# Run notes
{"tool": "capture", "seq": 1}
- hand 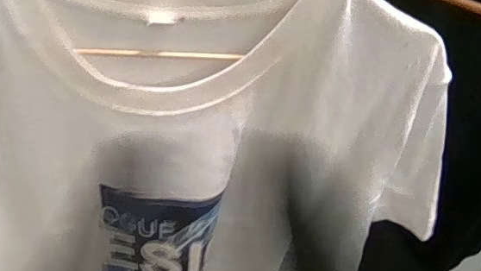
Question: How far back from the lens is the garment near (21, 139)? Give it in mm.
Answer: 470

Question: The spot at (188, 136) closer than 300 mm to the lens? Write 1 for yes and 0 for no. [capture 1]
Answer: 0

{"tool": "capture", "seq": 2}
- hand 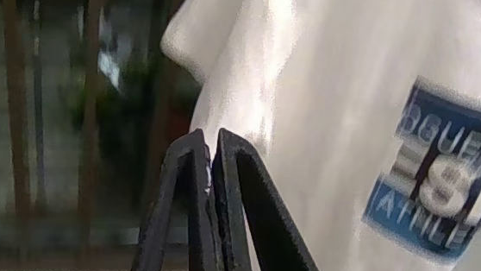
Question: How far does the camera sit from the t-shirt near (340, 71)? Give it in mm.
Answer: 529

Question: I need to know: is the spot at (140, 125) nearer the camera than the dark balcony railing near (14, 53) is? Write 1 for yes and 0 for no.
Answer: 0

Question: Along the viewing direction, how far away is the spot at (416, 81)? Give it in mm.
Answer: 499

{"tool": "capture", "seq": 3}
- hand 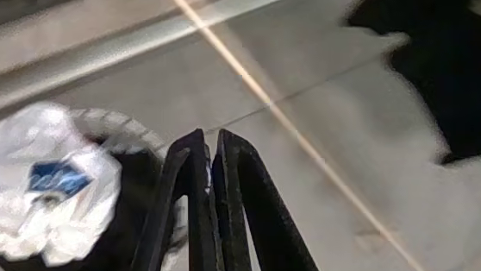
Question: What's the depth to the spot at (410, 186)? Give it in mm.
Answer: 1606

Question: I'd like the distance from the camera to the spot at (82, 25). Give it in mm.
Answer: 1140

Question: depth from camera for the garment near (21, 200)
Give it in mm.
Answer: 813

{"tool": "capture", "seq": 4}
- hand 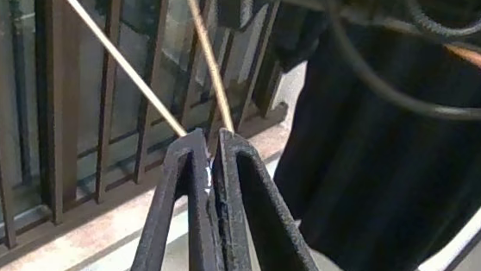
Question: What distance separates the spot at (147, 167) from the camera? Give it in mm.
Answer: 1488

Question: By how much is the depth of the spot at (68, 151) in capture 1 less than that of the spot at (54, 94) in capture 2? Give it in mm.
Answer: 494

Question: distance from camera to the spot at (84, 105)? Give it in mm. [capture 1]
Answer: 456

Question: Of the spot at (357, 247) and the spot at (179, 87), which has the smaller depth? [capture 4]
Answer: spot at (357, 247)

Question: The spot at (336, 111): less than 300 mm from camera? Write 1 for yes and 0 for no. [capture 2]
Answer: 0

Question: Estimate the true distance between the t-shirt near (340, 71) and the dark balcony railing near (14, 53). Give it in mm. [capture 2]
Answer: 605

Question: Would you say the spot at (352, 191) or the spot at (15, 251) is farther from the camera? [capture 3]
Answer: spot at (352, 191)

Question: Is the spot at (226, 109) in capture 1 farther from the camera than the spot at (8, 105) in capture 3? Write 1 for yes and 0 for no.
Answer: 0

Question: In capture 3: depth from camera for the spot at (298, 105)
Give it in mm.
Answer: 1540

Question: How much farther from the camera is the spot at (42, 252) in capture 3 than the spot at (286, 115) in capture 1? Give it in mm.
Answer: 431

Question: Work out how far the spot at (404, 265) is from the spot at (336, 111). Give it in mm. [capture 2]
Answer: 165

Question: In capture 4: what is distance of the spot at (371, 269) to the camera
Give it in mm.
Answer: 1178

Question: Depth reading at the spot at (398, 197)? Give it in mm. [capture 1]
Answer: 543

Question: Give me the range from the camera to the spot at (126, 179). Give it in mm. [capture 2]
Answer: 1142

